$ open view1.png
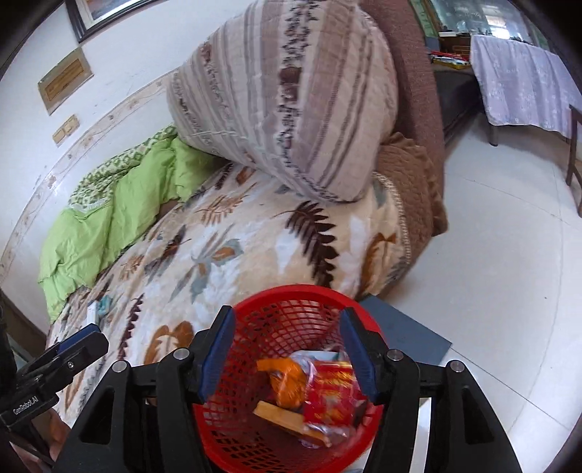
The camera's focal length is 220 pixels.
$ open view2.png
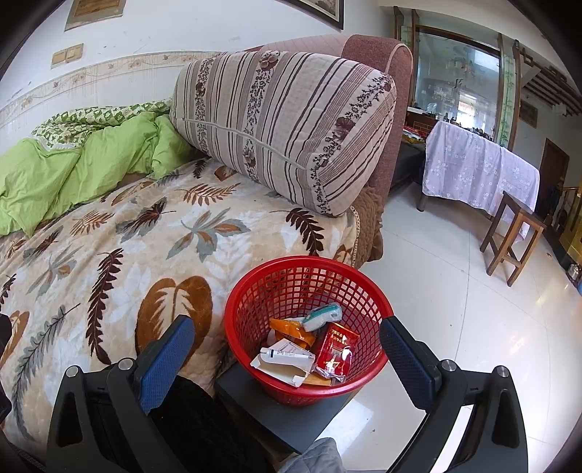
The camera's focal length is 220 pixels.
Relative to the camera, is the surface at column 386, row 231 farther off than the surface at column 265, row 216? Yes
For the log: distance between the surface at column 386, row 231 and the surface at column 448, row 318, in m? 0.658
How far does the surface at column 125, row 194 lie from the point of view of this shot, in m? 0.548
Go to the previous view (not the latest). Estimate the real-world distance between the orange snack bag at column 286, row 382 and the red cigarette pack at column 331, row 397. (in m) 0.061
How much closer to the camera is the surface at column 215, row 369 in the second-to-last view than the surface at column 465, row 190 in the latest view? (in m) 1.156
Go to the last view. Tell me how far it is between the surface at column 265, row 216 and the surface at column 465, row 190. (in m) 1.637
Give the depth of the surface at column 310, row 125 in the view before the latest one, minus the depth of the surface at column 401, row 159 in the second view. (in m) -1.226
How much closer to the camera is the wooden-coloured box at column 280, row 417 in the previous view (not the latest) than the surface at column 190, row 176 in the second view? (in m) 0.409
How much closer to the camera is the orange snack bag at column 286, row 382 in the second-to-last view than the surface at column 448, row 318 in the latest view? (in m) 0.513
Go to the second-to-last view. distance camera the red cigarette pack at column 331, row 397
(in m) 0.191
